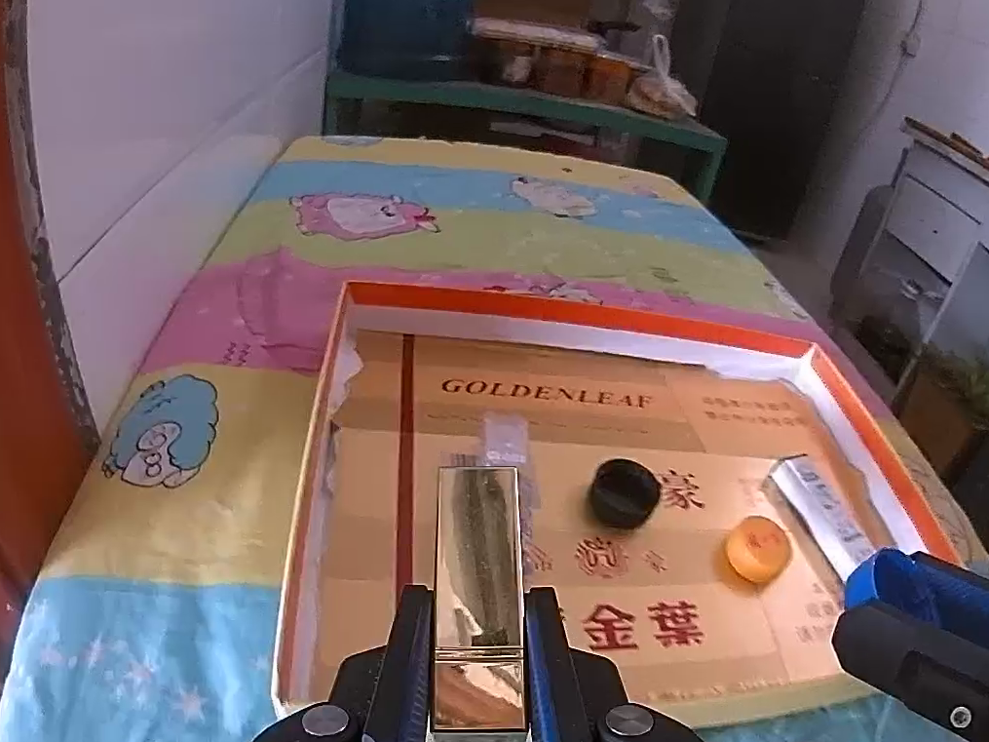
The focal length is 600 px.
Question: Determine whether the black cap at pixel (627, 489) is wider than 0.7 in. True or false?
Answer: true

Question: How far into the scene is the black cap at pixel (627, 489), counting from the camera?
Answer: 10.0 in

